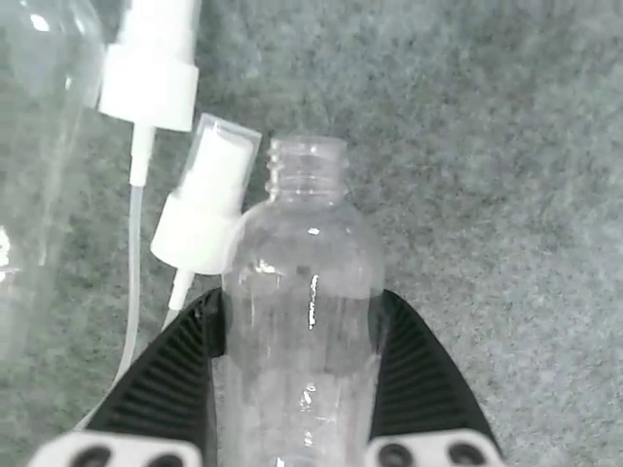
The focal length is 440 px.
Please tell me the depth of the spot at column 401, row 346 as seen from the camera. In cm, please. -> roughly 10.7 cm
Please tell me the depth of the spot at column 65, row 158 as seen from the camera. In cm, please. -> roughly 13.4 cm
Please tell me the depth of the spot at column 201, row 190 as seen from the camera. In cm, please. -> roughly 12.5 cm
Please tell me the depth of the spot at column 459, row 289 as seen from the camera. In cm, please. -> roughly 15.9 cm
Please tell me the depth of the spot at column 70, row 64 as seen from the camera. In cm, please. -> roughly 12.7 cm
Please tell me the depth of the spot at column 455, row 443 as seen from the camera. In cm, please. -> roughly 7.8 cm
